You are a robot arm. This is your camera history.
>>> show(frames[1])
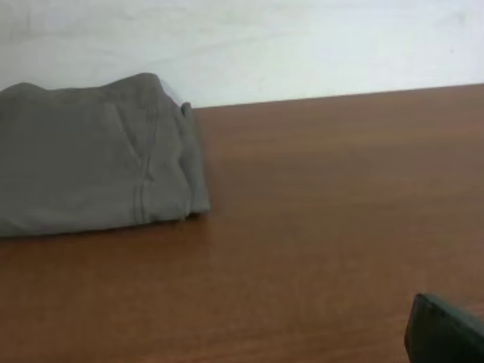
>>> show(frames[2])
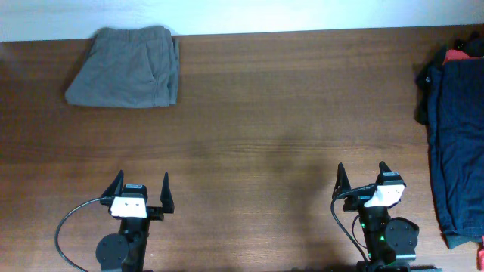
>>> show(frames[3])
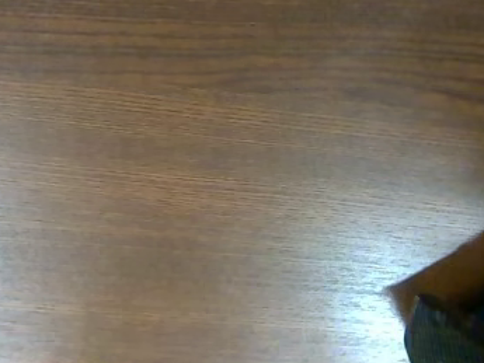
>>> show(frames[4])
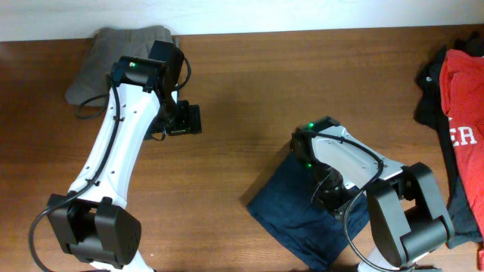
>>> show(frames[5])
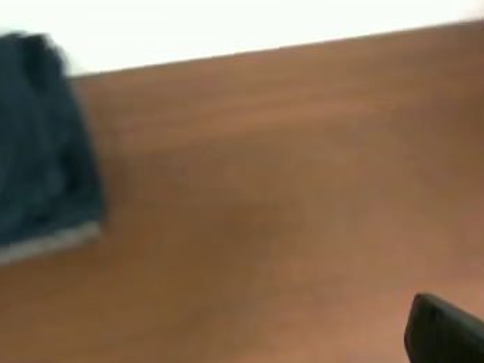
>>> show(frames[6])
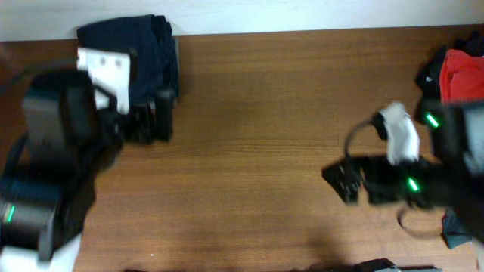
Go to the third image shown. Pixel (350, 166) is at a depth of 28.3 cm.
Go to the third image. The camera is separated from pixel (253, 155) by 27.5 cm.
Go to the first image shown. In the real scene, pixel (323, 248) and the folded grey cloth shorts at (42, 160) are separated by 28.3 cm, point to point.
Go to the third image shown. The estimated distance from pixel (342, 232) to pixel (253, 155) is 8.0 cm.
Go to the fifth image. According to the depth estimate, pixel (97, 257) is 52.8 cm from the camera.
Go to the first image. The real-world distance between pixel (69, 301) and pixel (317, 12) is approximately 46.4 cm.
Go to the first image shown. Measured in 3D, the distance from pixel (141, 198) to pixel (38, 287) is 11.2 cm.
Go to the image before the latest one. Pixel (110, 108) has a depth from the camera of 63.5 cm.
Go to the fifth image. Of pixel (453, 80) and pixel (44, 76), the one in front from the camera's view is pixel (44, 76).
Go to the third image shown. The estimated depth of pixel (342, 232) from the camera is 30.3 cm.
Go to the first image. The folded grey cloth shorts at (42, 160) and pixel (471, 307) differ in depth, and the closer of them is pixel (471, 307).
